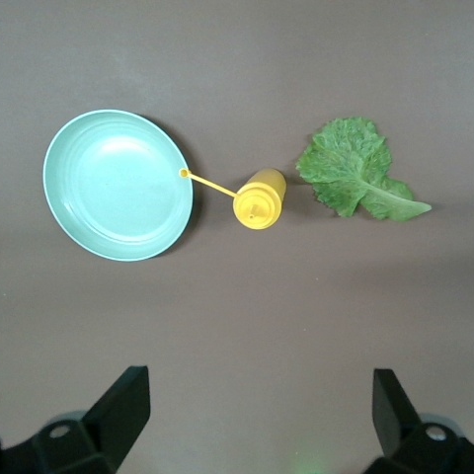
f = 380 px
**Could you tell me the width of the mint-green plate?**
19.7 cm

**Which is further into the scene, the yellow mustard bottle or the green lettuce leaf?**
the green lettuce leaf

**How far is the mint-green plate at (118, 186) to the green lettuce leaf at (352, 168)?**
31.3 cm

